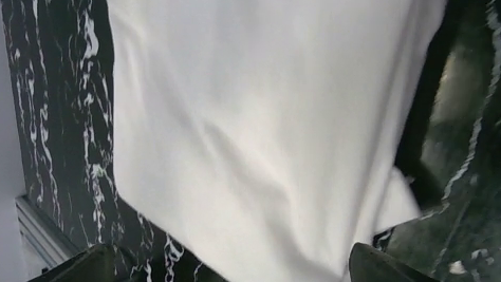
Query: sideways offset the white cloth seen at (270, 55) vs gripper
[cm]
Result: 1.9 centimeters to the right.
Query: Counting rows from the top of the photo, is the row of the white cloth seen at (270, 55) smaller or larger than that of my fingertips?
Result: Smaller.
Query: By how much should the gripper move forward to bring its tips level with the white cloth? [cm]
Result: 10.7 centimeters.
